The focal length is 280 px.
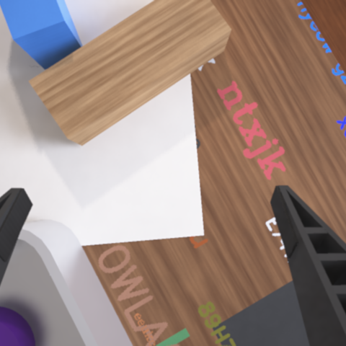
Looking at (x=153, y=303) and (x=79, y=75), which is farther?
(x=153, y=303)

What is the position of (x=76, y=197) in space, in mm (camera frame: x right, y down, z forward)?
(-79, 21, 236)

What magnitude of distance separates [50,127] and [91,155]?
1.63 inches

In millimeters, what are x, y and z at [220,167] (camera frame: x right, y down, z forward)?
(40, -4, 238)

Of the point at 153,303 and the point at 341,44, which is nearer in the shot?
the point at 153,303

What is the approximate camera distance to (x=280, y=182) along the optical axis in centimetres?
23.7

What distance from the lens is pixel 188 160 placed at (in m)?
0.238

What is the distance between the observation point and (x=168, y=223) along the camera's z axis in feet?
0.769

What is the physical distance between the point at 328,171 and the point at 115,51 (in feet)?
0.652

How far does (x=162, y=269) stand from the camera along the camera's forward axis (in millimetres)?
232

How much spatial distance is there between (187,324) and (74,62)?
8.71 inches

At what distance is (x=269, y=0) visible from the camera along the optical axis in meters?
0.248

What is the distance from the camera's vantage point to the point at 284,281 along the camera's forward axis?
231 millimetres

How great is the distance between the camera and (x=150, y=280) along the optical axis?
0.232 meters

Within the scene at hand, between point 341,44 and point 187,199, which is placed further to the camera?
point 341,44

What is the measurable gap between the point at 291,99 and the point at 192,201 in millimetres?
123

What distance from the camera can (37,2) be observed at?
19.9 cm

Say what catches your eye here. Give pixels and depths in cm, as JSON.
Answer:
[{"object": "block", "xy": [130, 65], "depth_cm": 21.1}]
